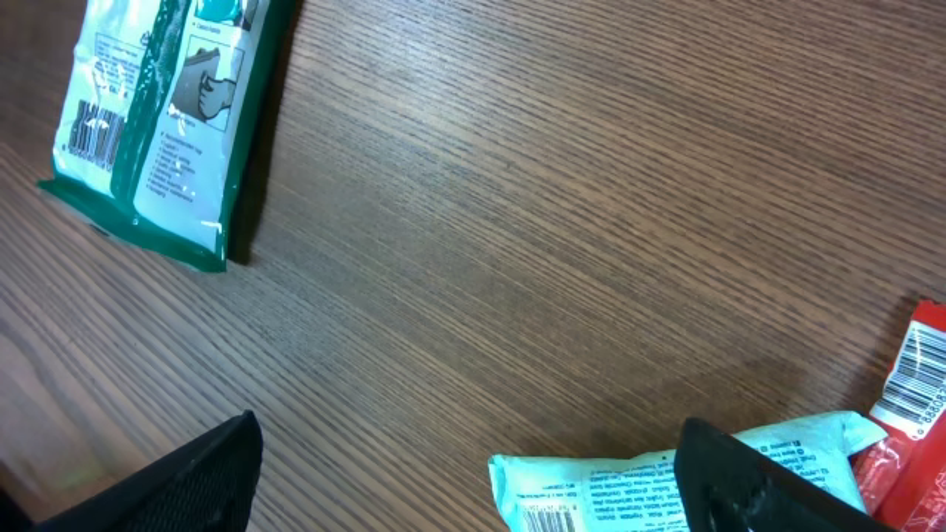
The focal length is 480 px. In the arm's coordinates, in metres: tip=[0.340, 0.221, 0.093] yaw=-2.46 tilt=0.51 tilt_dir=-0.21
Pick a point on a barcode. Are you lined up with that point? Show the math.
Barcode: at (96, 126)
Where the gripper would land: (553, 342)
Gap right in the image ≈ -0.252 m
Gap up in the image ≈ 0.103 m
Image right, in the arm's axes = (cos(yaw), sin(yaw)) = (cos(-2.46), sin(-2.46)) = (-0.777, -0.630)
Image up, in the arm's axes = (-sin(yaw), cos(yaw)) = (0.630, -0.777)
Move = gap right × image right + gap up × image up = -0.252 × (-0.777, -0.630) + 0.103 × (0.630, -0.777) = (0.261, 0.079) m
New position = tip + move = (0.340, 0.221) + (0.261, 0.079) = (0.601, 0.300) m
Length of the move = √(0.261² + 0.079²) = 0.273 m
Lined up (within 0.02 m)? 0.273 ≥ 0.02, so no
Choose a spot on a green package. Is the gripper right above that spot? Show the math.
Green package: at (175, 56)
Where the gripper would land: (553, 342)
Gap right in the image ≈ -0.197 m
Gap up in the image ≈ 0.135 m
Image right, in the arm's axes = (cos(yaw), sin(yaw)) = (cos(-2.46), sin(-2.46)) = (-0.777, -0.630)
Image up, in the arm's axes = (-sin(yaw), cos(yaw)) = (0.630, -0.777)
Move = gap right × image right + gap up × image up = -0.197 × (-0.777, -0.630) + 0.135 × (0.630, -0.777) = (0.238, 0.019) m
New position = tip + move = (0.340, 0.221) + (0.238, 0.019) = (0.578, 0.240) m
Length of the move = √(0.238² + 0.019²) = 0.239 m
Lined up (within 0.02 m)? 0.239 ≥ 0.02, so no
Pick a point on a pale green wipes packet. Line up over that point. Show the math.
Pale green wipes packet: at (556, 494)
Where the gripper would land: (553, 342)
Gap right in the image ≈ 0.007 m
Gap up in the image ≈ -0.049 m
Image right, in the arm's axes = (cos(yaw), sin(yaw)) = (cos(-2.46), sin(-2.46)) = (-0.777, -0.630)
Image up, in the arm's axes = (-sin(yaw), cos(yaw)) = (0.630, -0.777)
Move = gap right × image right + gap up × image up = 0.007 × (-0.777, -0.630) + (-0.049) × (0.630, -0.777) = (-0.036, 0.034) m
New position = tip + move = (0.340, 0.221) + (-0.036, 0.034) = (0.304, 0.255) m
Length of the move = √((-0.036)² + 0.034²) = 0.050 m
Lined up to begin with (within 0.02 m)? 0.050 ≥ 0.02, so no
